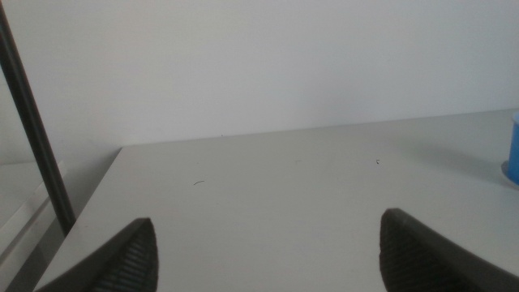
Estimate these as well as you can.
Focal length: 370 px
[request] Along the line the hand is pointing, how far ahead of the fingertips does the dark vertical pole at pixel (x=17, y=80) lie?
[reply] Still 0.277 m.
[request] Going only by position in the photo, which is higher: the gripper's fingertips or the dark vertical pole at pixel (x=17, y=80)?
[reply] The dark vertical pole at pixel (x=17, y=80) is higher in the photo.
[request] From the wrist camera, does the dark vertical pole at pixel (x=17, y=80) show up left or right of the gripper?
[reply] Confirmed: left.
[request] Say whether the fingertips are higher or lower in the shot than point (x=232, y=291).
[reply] The fingertips are higher in the shot.
